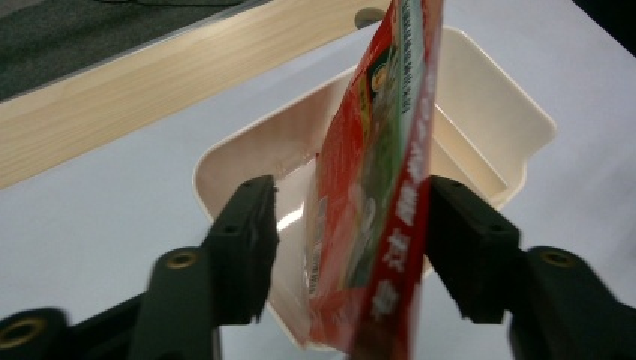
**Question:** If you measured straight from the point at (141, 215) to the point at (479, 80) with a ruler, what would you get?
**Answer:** 29.7cm

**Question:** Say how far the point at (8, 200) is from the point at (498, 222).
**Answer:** 34.3cm

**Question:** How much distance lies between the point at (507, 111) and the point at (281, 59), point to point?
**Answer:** 22.9cm

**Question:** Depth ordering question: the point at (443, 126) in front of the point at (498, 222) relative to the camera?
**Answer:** No

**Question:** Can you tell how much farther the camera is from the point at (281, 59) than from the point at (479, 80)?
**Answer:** 9.2cm

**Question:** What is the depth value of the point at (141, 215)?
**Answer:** 26.6cm

